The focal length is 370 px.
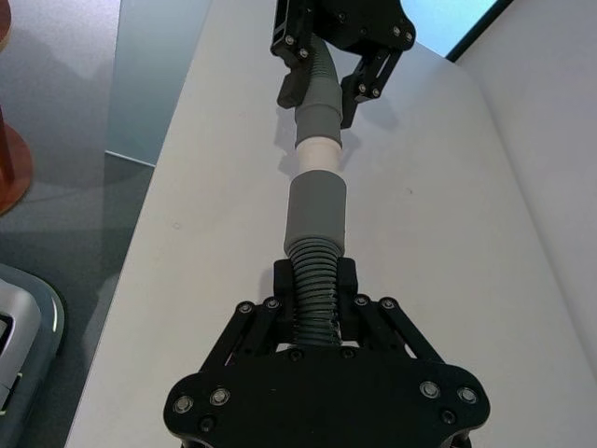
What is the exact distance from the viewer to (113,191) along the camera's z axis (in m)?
1.154

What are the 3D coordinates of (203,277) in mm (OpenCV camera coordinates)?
(-68, 38, 259)

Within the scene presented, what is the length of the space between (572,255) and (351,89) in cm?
46.3

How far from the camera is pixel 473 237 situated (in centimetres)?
43.9

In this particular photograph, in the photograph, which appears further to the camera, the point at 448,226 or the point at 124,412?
the point at 448,226

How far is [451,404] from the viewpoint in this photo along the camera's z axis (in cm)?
10.3

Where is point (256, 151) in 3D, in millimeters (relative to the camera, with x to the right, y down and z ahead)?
(-40, -67, 339)

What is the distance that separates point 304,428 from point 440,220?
37.5cm

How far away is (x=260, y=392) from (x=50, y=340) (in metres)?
0.927

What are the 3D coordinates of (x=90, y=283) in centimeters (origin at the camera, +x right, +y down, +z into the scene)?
(-57.8, 16.4, 100.0)

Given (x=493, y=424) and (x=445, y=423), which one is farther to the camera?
(x=493, y=424)

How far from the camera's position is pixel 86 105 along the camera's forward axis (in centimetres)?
127.1

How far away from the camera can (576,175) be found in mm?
518

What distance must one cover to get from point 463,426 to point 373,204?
1.022 feet

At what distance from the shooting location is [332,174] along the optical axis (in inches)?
7.36

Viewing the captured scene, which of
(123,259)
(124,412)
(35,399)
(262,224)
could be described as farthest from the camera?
(123,259)

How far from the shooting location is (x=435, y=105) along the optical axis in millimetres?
577

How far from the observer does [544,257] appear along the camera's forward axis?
1.570ft

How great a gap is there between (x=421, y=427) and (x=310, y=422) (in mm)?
30

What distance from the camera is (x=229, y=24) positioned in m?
0.426

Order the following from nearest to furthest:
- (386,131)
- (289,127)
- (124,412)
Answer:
(124,412) < (289,127) < (386,131)

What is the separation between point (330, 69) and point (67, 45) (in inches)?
61.83

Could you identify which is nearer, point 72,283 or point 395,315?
point 395,315
